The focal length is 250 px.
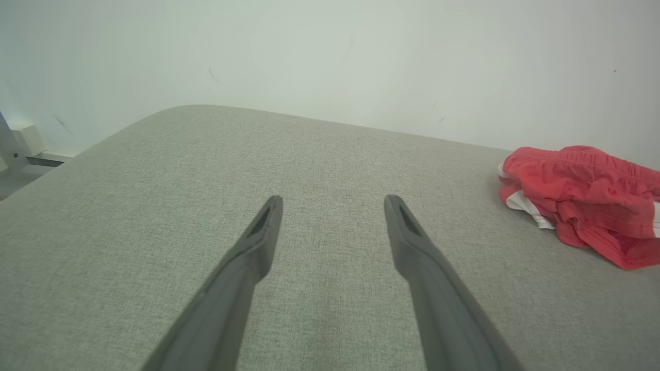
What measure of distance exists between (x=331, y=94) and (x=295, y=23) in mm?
169

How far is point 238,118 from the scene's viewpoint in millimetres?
426

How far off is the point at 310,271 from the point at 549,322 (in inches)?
7.81

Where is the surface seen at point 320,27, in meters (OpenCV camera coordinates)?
(-0.023, -0.372, 0.546)

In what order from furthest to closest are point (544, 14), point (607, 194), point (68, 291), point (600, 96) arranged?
point (600, 96)
point (544, 14)
point (607, 194)
point (68, 291)

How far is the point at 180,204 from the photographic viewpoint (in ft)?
0.786

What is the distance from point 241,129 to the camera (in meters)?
0.385

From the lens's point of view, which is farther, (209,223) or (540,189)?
(540,189)

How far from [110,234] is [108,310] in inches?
2.79

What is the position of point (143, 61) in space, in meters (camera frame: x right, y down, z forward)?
(-0.461, -0.330, 0.594)

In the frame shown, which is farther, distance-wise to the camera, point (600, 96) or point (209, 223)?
point (600, 96)

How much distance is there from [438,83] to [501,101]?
0.175 metres

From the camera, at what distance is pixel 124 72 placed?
0.609 m

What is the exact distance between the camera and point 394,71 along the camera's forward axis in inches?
23.20

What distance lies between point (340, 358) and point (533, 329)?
0.155 meters

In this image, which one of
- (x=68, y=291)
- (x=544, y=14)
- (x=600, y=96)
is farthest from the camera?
(x=600, y=96)

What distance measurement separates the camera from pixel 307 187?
0.279 metres

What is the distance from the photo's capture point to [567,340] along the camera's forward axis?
0.185 meters

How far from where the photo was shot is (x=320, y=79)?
603mm

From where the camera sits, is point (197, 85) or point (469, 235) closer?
point (469, 235)

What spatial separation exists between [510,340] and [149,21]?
831 millimetres

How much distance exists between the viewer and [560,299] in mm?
211

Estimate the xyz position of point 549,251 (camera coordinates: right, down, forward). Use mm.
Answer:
(228, 58, 254)
